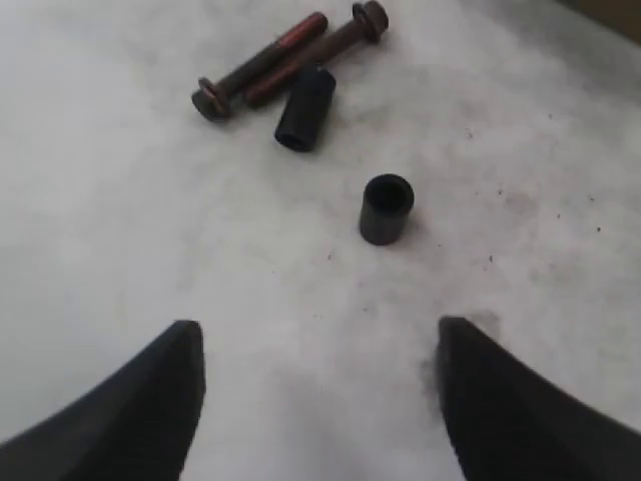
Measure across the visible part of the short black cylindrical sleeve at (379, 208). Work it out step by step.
True size ≈ 1.7 cm
Edge pixels: (362, 205), (408, 213)
Apparent size = √((408 - 362)² + (213 - 205)²) = 47 px
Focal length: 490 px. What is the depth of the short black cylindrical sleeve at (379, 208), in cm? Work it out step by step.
Depth = focal length × true size / apparent size = 490 × 1.7 / 47 = 17.7 cm
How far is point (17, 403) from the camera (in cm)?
18.9
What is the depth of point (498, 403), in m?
0.087
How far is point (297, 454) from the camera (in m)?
0.178
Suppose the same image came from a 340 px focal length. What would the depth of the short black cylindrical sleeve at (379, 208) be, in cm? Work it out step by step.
Depth = focal length × true size / apparent size = 340 × 1.7 / 47 = 12.3 cm
